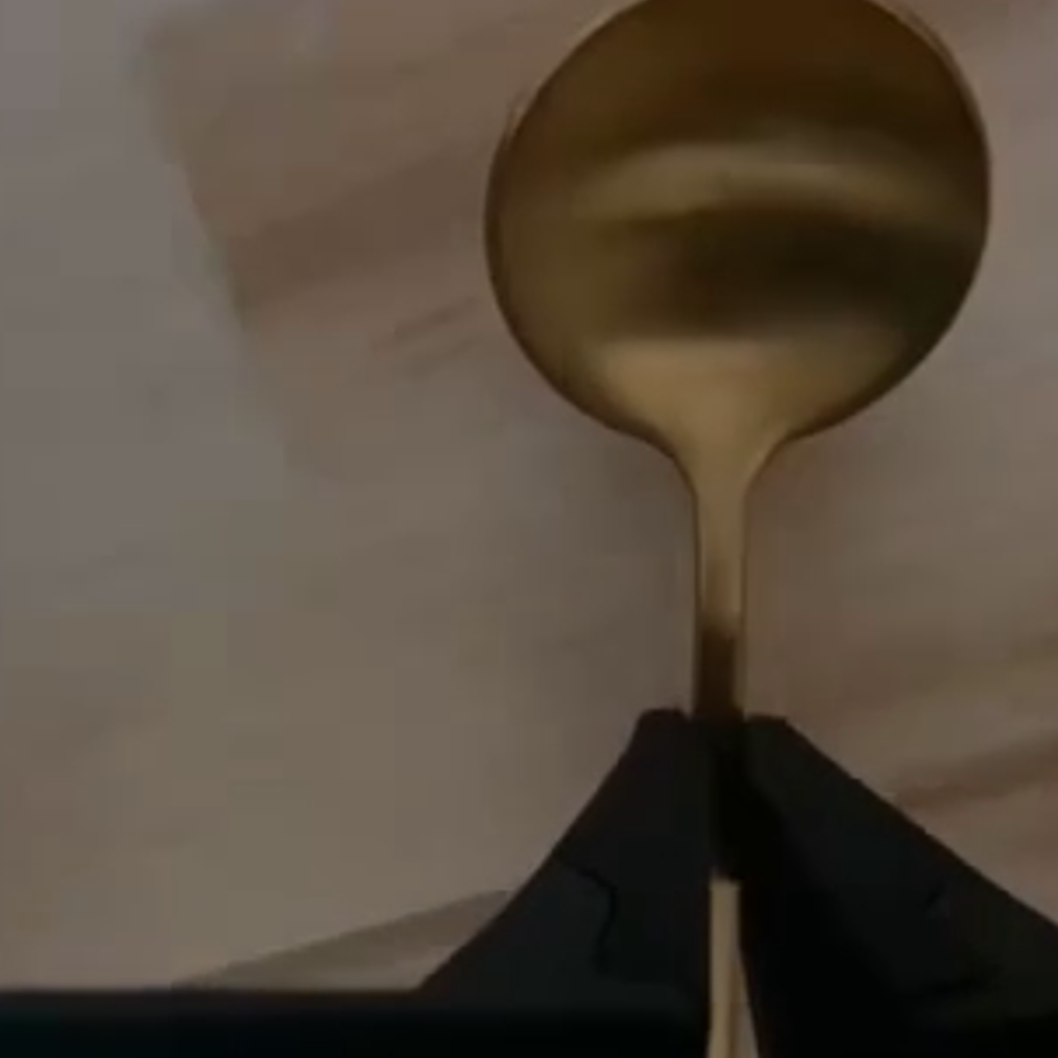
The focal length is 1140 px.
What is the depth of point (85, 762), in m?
0.12
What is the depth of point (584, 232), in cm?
9.1
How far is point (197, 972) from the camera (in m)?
0.12
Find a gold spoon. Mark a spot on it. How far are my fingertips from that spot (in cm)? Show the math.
Where the fingertips would meet: pixel (729, 776), depth ≈ 11.0 cm
Gold spoon: pixel (738, 200), depth ≈ 9.0 cm
Forward = object depth − fingertip depth = 9.0 − 11.0 = -2.0 cm
Right of the fingertips ≈ -0.1 cm
Down from the fingertips ≈ -4.9 cm
Distance = √(forward² + right² + down²) = √((-2.0)² + (-0.1)² + (-4.9)²) = 5.3 cm
